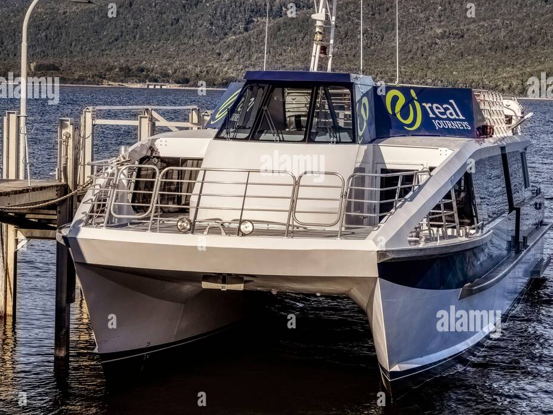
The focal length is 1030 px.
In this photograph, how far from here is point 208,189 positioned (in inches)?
518

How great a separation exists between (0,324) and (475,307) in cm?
780

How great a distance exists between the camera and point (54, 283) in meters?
20.6

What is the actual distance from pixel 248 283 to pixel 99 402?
275 centimetres

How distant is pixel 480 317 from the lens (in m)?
15.1

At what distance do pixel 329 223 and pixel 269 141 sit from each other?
1.58m

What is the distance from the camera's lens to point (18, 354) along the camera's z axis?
612 inches

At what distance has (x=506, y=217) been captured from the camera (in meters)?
16.9

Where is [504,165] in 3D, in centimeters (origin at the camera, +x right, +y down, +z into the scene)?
(387, -71, 1740)

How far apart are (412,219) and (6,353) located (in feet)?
22.8

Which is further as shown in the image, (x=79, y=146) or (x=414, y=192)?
(x=79, y=146)

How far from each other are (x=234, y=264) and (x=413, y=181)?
274 cm

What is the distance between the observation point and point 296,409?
44.3ft

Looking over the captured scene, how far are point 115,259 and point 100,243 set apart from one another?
0.87 ft

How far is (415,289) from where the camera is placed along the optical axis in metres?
12.3

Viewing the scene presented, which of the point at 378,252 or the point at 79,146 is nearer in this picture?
the point at 378,252

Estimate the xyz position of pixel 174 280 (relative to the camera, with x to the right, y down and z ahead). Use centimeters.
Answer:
(-127, 90, 1285)

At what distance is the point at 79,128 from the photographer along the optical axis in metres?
16.3

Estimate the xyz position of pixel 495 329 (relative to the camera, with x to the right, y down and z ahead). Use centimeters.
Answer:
(353, 196, 1655)

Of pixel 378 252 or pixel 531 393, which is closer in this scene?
pixel 378 252

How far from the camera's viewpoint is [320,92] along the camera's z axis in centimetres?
1355
